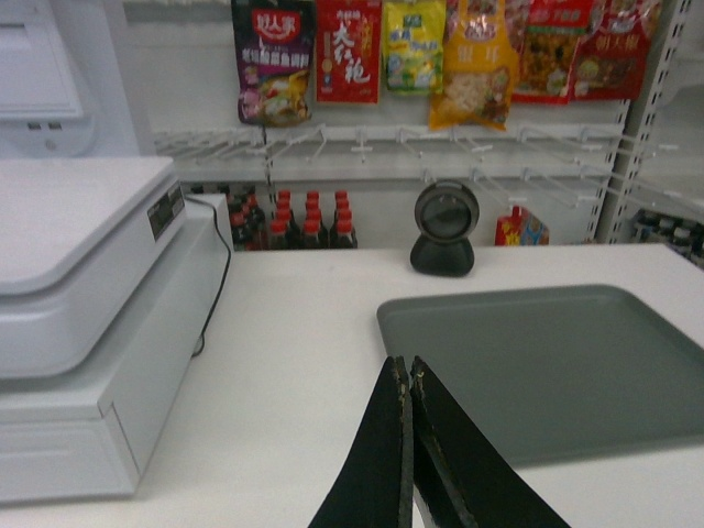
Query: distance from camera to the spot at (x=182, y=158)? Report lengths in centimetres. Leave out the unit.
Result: 106.1
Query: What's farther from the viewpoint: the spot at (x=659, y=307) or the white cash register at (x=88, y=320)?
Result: spot at (x=659, y=307)
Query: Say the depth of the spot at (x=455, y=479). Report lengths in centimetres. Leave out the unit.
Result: 6.7
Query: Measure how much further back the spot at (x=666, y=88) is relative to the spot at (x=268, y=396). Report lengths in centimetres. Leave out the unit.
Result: 60.5
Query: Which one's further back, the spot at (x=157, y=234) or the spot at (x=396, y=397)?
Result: spot at (x=157, y=234)
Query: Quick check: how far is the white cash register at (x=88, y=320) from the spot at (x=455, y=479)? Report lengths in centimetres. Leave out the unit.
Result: 31.4
